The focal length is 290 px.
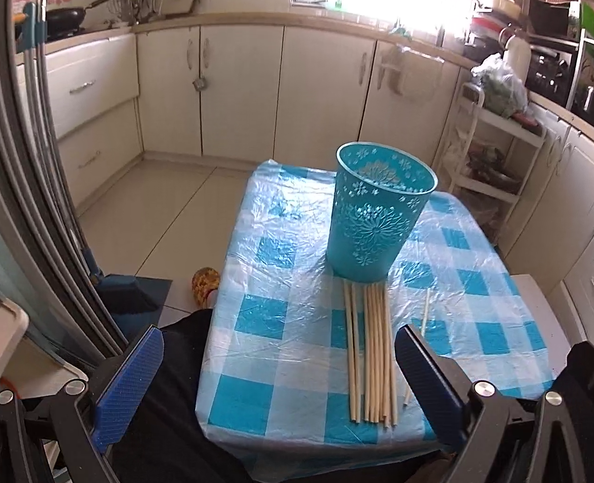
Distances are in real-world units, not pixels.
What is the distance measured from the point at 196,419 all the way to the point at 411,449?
23.0 centimetres

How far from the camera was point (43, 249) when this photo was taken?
260 mm

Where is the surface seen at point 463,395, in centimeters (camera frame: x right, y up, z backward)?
(5.0, -4.5, -6.6)

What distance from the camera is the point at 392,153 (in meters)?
0.38

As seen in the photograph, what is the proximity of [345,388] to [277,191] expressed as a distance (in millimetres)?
371

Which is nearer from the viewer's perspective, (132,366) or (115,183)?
(132,366)

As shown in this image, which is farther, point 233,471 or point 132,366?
point 233,471

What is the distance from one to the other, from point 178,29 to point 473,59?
4.841ft

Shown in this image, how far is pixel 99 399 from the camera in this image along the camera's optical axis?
59 millimetres

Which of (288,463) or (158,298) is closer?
(288,463)

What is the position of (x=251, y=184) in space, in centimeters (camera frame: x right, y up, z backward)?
(-8.7, 10.9, -53.9)

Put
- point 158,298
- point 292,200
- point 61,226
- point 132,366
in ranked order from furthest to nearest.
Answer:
point 158,298, point 292,200, point 61,226, point 132,366

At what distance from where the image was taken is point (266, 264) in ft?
1.30

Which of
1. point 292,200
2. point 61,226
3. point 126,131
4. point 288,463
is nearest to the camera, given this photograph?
point 288,463

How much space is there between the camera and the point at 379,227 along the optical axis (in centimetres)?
32.3

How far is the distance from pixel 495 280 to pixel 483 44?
144.4 cm

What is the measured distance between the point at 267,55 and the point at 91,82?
73.3 centimetres

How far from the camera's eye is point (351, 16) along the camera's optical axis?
124.8 centimetres

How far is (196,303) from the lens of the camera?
32.30 inches

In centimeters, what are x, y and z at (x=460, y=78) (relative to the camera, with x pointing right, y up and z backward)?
(69.4, 67.2, -91.7)

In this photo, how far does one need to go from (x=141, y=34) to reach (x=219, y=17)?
0.41 m

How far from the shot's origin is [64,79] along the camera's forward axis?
648mm

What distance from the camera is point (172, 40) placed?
969 millimetres
